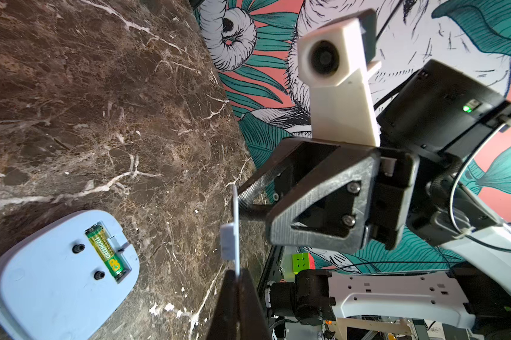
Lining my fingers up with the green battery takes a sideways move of 125 mm left.
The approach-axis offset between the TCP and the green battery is 73 mm.
